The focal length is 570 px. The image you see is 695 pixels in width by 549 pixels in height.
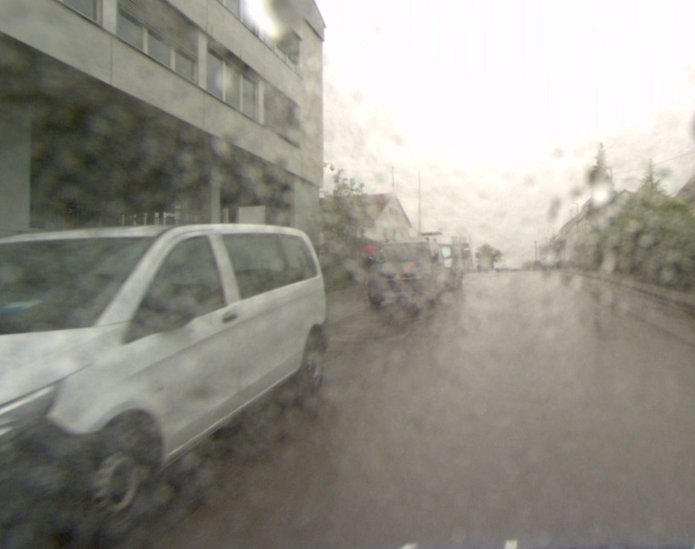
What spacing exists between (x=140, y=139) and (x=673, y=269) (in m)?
19.5

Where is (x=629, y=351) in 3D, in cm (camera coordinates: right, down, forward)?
(440, 123, 812)

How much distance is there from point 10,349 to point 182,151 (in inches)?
819

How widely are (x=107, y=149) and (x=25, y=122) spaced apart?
5.25 m

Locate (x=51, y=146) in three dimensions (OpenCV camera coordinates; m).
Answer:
(-9.51, -4.47, 23.25)

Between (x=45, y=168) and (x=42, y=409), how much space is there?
2692cm

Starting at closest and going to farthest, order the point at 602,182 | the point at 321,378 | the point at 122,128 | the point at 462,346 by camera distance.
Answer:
the point at 321,378, the point at 462,346, the point at 122,128, the point at 602,182

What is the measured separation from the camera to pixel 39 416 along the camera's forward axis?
3.40 meters

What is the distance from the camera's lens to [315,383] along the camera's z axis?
6876mm

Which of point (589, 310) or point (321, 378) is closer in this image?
point (321, 378)

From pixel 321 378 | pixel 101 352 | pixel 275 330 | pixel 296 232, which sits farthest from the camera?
pixel 296 232

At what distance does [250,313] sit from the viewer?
5567mm

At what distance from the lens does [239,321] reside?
524 centimetres

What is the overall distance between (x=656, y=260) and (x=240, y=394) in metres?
22.8

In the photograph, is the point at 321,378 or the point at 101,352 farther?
the point at 321,378

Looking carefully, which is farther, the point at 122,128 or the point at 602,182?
the point at 602,182

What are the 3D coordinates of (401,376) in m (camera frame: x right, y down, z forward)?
(0.81, 1.39, 7.89)

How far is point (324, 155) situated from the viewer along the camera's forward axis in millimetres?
31336

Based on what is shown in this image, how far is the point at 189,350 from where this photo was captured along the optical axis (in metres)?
4.51

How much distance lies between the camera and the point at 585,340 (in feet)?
30.7

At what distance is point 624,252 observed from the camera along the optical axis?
26.4 m

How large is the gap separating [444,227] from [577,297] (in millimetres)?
45208

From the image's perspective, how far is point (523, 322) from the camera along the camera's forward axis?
12093 mm
